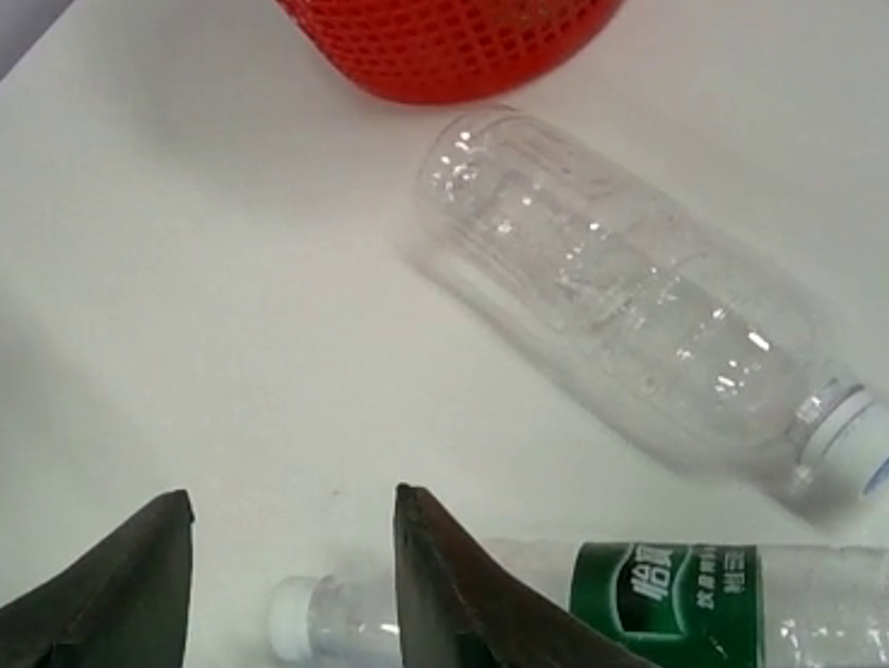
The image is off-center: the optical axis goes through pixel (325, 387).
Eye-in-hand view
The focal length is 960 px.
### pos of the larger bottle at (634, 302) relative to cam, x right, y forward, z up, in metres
0.122, 0.375, 0.034

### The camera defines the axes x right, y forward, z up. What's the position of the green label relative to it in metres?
0.104, 0.281, -0.064

